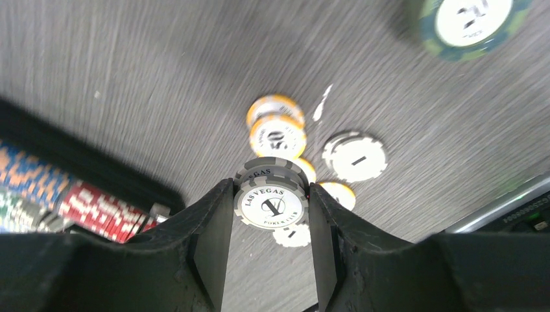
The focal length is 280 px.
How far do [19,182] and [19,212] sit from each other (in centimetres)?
4.4

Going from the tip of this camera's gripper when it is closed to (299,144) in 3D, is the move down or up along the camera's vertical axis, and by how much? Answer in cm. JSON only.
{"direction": "up", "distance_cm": 2.5}

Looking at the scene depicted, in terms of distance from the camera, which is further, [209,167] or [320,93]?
[209,167]

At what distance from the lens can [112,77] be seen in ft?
0.643

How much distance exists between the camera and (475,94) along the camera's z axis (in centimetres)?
16.5

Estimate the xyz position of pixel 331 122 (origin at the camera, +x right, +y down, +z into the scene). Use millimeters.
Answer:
(37, -23, 191)

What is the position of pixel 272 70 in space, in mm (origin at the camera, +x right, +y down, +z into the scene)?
(-3, -54, 176)

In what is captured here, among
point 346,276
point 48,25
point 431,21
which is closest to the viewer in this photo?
point 346,276

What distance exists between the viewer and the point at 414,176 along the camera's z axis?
0.206 metres

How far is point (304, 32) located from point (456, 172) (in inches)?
5.70

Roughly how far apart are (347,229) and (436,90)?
128 millimetres

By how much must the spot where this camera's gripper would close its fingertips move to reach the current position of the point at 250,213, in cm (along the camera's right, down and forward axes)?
(-1.1, 1.3, 0.1)

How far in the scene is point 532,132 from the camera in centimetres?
17.4

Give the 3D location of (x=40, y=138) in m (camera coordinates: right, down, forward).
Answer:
(-0.185, -0.015, 0.217)

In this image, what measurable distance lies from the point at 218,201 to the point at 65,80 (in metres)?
0.177

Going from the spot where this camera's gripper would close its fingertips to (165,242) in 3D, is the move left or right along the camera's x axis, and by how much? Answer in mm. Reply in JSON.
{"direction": "left", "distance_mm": 25}

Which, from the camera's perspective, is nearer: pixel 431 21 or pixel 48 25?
pixel 431 21

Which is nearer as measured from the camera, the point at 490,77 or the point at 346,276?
the point at 346,276

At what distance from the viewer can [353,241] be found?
0.071 m

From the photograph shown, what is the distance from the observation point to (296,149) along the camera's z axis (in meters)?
0.202

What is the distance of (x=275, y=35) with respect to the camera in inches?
6.43

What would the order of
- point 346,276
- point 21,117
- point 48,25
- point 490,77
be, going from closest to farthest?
point 346,276 → point 490,77 → point 48,25 → point 21,117

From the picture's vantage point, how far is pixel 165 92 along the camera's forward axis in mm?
197

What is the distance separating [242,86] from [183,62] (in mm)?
41

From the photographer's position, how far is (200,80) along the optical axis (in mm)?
188

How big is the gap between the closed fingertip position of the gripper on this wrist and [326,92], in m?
0.074
